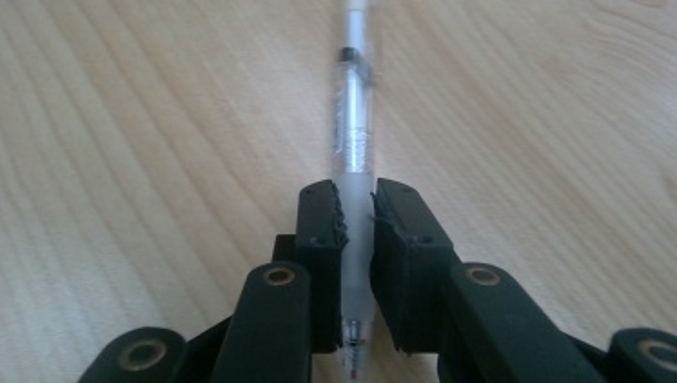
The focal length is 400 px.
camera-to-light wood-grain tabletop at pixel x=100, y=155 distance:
12.3 centimetres
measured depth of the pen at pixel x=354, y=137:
11.5 centimetres
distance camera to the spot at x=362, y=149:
11.1 centimetres
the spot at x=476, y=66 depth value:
13.2 centimetres
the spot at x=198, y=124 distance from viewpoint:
12.7 centimetres
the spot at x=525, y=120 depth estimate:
12.5 centimetres
